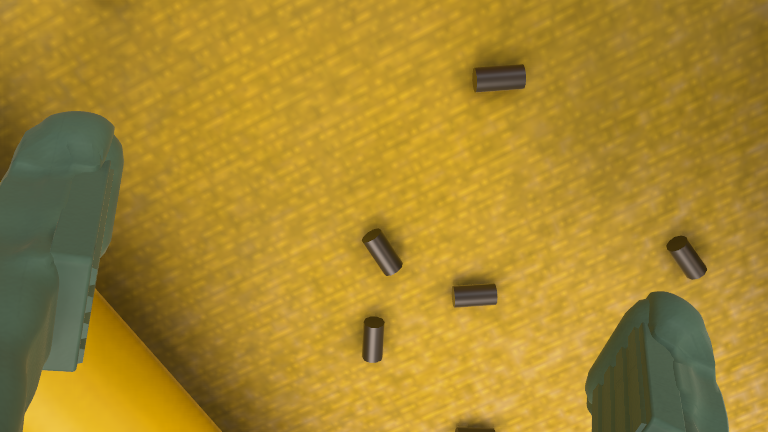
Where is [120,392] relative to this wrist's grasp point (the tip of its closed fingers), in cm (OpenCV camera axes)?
(-5.8, 3.0, 1.5)

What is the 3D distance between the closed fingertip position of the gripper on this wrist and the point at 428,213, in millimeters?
37

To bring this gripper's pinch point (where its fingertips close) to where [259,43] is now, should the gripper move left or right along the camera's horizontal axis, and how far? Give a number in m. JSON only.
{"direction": "left", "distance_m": 0.026}

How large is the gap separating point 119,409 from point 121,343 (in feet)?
0.049

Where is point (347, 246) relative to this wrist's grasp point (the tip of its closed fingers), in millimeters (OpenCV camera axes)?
(-7, -2, 35)

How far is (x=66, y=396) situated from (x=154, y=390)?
2.0 cm

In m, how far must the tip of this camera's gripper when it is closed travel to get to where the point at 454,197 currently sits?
0.040

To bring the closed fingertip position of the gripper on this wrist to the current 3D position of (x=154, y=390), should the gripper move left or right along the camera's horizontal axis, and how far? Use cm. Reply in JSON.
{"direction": "left", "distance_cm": 5.2}

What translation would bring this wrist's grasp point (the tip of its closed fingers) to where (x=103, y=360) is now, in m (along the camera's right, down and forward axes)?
(-0.061, 0.022, 0.014)

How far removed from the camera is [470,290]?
0.173 meters

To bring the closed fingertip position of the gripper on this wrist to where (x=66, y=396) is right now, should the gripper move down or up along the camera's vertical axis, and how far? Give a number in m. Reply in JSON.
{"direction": "down", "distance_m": 0.029}

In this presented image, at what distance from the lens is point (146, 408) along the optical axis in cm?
15.5

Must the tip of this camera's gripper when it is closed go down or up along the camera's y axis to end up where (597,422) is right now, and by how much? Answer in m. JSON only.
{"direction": "down", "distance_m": 0.029}

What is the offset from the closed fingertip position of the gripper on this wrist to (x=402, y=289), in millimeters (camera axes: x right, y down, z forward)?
(7, 9, 41)

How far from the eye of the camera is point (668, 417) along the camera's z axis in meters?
0.104

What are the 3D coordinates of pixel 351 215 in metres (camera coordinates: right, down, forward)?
(-0.008, 0.000, 0.167)

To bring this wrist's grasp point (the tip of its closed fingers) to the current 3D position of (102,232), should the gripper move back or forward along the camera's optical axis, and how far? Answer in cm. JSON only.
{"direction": "back", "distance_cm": 3.5}

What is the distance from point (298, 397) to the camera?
0.189 metres

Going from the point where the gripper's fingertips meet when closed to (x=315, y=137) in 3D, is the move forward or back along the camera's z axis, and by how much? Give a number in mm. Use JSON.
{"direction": "forward", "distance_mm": 22}

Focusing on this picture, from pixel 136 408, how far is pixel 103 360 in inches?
0.54
